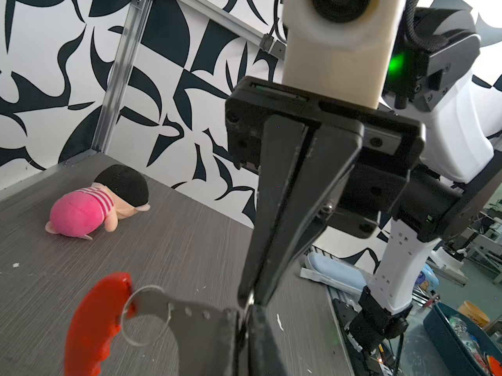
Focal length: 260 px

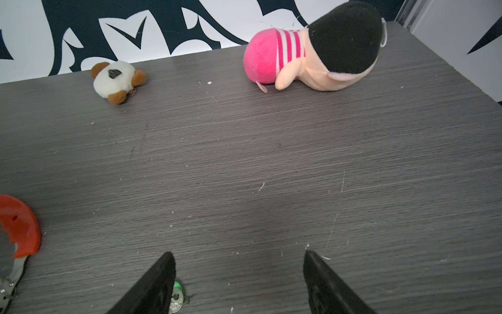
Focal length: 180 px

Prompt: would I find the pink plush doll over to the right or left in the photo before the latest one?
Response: left

